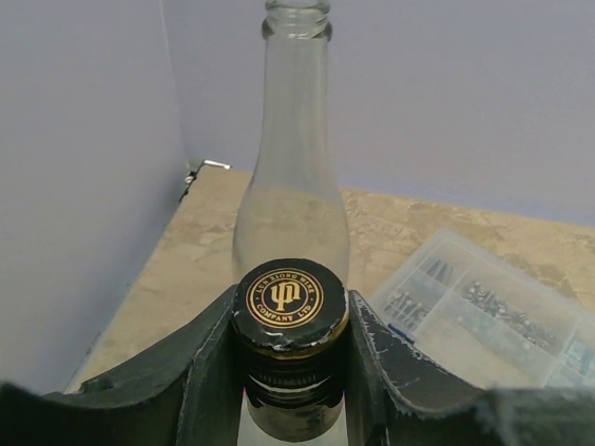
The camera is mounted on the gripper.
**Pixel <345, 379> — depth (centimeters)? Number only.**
11.9

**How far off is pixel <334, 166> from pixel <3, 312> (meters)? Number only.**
0.374

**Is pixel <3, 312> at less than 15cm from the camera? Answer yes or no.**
No.

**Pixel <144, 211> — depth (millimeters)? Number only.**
518

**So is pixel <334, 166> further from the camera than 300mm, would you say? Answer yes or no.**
Yes.

